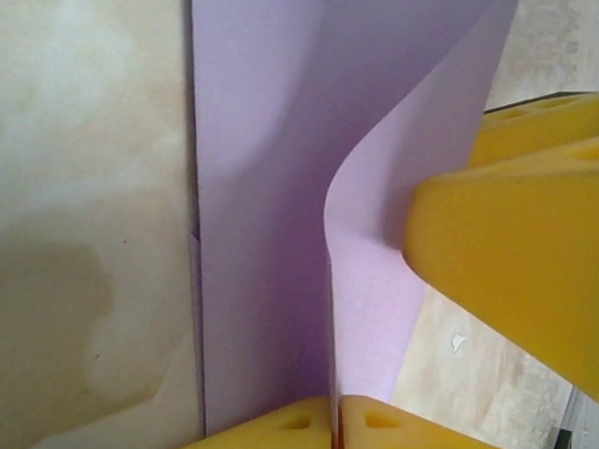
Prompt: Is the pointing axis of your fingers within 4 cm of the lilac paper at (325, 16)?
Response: no

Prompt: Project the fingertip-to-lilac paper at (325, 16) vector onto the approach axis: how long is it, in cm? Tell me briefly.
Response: 2.7 cm or so.

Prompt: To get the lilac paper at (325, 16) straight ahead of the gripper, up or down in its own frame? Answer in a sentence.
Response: Shift up.

